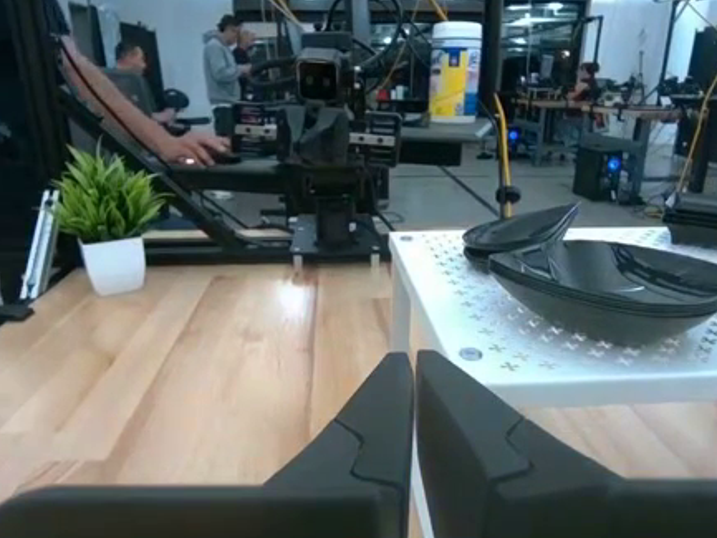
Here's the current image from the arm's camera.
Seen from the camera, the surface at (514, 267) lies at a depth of two hundred forty-two millimetres.
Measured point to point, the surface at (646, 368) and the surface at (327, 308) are four hundred eighteen millimetres apart.
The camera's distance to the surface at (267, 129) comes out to six hundred one millimetres.
